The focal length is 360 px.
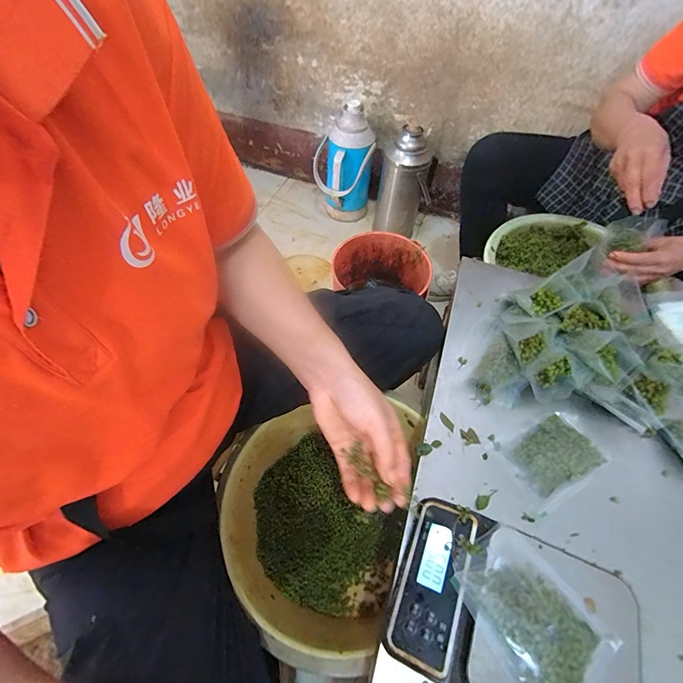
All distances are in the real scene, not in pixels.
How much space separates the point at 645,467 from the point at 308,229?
1164 mm

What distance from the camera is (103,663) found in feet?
1.045

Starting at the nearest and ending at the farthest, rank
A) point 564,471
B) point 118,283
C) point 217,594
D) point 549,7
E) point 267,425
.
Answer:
point 118,283 → point 217,594 → point 564,471 → point 267,425 → point 549,7

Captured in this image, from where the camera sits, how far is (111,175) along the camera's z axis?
21.9cm

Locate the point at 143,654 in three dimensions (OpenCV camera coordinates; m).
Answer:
(-0.177, 0.280, 0.319)

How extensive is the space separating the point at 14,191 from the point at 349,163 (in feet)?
3.691

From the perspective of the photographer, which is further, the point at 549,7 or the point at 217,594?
the point at 549,7

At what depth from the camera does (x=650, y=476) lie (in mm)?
466

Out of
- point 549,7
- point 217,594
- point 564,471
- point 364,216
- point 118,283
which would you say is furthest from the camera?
point 364,216

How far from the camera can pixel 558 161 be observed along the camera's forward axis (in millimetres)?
831

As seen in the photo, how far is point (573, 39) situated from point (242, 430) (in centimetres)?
118.4

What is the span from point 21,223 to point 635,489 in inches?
25.62

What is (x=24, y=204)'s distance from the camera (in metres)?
0.175

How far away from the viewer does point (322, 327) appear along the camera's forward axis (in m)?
0.397

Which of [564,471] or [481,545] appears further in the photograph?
[564,471]

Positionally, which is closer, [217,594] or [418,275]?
[217,594]

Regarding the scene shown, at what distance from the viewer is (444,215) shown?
1343 millimetres

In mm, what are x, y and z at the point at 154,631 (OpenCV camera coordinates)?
(-172, 268, 330)

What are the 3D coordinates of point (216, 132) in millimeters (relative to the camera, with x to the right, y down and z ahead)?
(-105, -176, 301)

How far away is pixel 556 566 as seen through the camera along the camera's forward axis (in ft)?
1.145

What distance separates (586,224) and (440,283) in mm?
403

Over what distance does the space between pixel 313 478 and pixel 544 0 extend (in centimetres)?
118.8

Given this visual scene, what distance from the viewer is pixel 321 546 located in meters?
0.568
